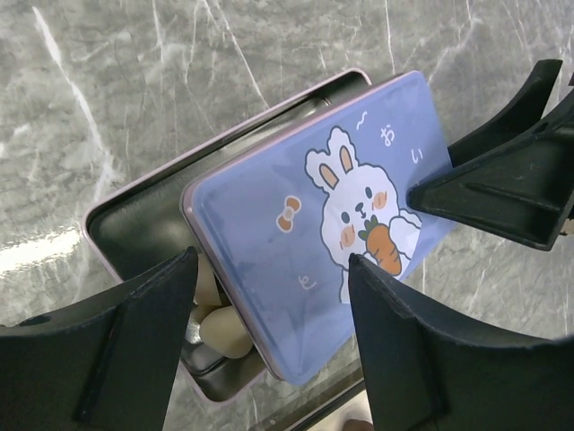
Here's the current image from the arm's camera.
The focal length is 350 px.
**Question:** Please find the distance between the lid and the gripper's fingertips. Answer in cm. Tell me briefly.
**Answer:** About 2.8 cm from the lid.

